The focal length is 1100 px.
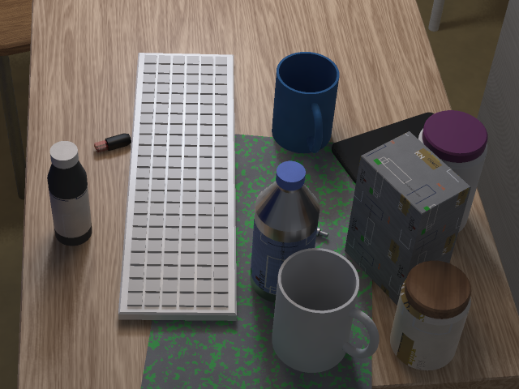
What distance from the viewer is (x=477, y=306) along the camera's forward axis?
4.124 ft

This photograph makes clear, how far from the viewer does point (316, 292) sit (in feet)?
3.971

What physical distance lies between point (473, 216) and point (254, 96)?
1.100ft

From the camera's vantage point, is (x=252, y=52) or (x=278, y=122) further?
(x=252, y=52)

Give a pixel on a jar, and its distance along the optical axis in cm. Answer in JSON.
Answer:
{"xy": [431, 315], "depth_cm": 112.1}

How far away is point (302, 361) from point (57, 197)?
327mm

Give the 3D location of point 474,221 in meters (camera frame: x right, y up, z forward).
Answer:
(0.262, -0.033, 1.343)

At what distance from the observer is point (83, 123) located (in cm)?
142.2

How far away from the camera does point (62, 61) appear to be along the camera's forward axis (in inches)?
59.06

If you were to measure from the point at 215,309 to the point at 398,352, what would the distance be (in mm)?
205

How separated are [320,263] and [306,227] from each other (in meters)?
0.047

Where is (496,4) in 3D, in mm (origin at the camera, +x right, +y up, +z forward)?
(663, 532, 3083)

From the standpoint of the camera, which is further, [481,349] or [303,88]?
[303,88]

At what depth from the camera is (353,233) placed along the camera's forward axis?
49.76 inches

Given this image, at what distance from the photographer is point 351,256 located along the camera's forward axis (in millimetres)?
1290

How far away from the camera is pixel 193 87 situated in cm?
144.9

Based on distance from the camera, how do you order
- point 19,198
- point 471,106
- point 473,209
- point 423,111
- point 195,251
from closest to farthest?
1. point 195,251
2. point 473,209
3. point 423,111
4. point 19,198
5. point 471,106

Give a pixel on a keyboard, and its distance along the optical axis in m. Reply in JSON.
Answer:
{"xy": [181, 191], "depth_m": 1.330}

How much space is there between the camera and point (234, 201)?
132.6 centimetres
